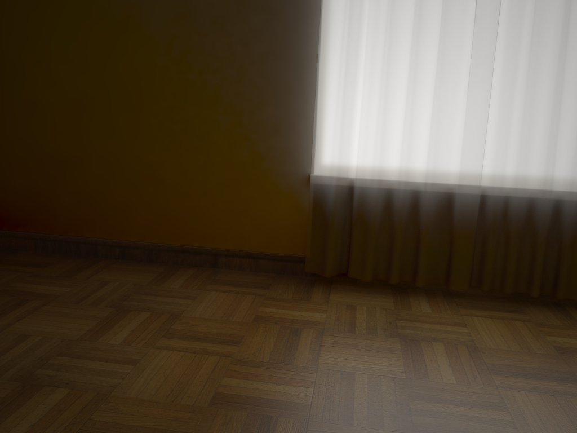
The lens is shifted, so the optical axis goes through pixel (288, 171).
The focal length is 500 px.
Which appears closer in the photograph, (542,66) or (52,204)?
(542,66)

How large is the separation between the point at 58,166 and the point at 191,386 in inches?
59.0

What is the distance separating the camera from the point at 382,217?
7.05 feet

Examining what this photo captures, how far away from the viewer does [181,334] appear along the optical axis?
65.8 inches

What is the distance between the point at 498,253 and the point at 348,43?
3.56ft

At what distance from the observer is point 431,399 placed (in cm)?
135

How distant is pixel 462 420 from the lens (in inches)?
49.8

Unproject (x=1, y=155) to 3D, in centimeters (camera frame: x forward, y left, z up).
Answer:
(247, 142, 8)

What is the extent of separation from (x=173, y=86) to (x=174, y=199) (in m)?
0.53

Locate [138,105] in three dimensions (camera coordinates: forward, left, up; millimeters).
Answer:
(2334, 704, 309)

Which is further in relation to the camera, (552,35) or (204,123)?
(204,123)

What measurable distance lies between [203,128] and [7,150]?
1.01 meters

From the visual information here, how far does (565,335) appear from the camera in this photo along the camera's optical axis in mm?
1793

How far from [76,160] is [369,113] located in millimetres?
1414

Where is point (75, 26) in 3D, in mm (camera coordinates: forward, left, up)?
(2332, 999, 681)

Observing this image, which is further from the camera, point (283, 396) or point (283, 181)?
point (283, 181)

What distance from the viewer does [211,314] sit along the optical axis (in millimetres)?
1843

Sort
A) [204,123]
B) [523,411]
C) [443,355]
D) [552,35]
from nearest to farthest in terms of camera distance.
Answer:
[523,411] < [443,355] < [552,35] < [204,123]

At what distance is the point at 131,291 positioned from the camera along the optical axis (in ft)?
6.68

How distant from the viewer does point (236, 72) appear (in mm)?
2247

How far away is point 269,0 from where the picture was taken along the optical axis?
2189 millimetres

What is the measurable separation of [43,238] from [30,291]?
553 mm

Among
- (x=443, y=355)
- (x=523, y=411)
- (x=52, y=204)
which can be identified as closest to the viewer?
(x=523, y=411)
